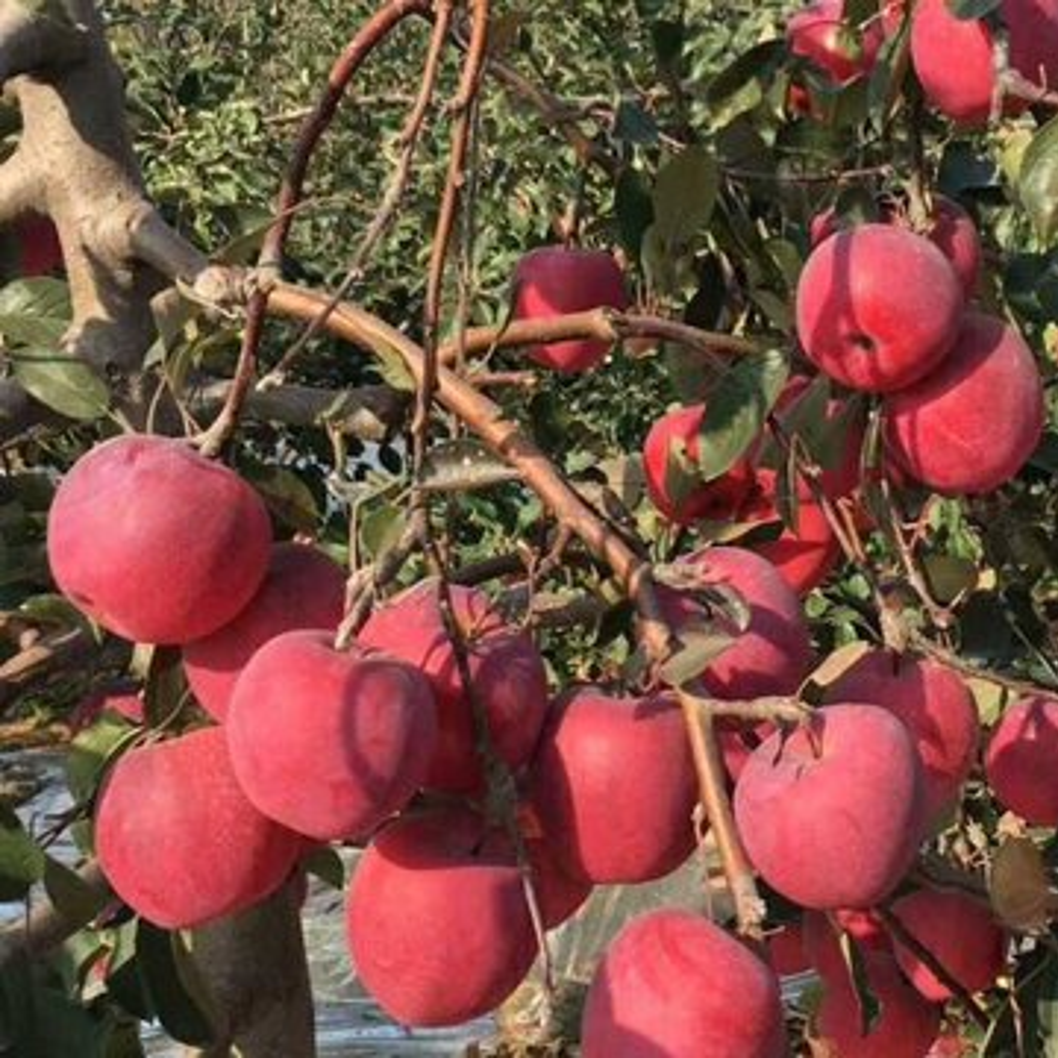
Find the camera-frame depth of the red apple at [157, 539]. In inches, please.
44.4

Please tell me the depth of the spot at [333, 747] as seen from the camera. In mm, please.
1074

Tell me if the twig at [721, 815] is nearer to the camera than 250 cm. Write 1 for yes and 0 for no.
1

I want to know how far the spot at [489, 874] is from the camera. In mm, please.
1138

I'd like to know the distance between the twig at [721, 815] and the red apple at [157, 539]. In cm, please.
23.7

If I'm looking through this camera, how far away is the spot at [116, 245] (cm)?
149.5

